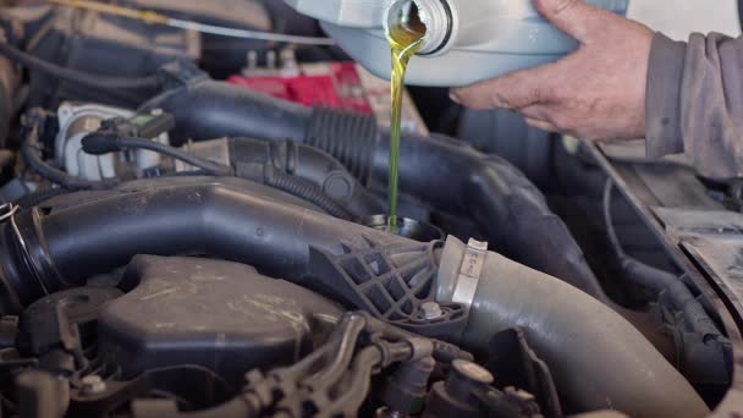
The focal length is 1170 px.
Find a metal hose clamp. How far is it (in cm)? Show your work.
Pixel: (471, 273)
Edges: (462, 304), (478, 241)
Size in pixels = √((478 - 462)² + (304 - 241)²) = 65 px
Real size ≈ 5.5 cm
Depth = focal length · real size / size in pixels = 1170 · 5.5 / 65 = 99.0 cm
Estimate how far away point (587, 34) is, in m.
1.196
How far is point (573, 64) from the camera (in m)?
1.214
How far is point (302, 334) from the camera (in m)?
0.909
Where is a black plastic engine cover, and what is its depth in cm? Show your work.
Pixel: (209, 317)
Edges: (102, 317), (334, 319)
Size in pixels = √((334 - 102)² + (319 - 317)²) = 232 px
Real size ≈ 17.9 cm
Depth = focal length · real size / size in pixels = 1170 · 17.9 / 232 = 90.3 cm
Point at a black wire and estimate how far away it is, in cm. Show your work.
Pixel: (176, 155)
Edges: (113, 139), (234, 172)
Size in pixels = √((234 - 113)² + (172 - 139)²) = 125 px
Real size ≈ 12.4 cm
Depth = focal length · real size / size in pixels = 1170 · 12.4 / 125 = 116.1 cm
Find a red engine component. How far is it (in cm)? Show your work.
Pixel: (314, 86)
Edges: (227, 80), (364, 92)
Size in pixels = √((364 - 227)² + (92 - 80)²) = 138 px
Real size ≈ 19.2 cm
Depth = focal length · real size / size in pixels = 1170 · 19.2 / 138 = 162.8 cm
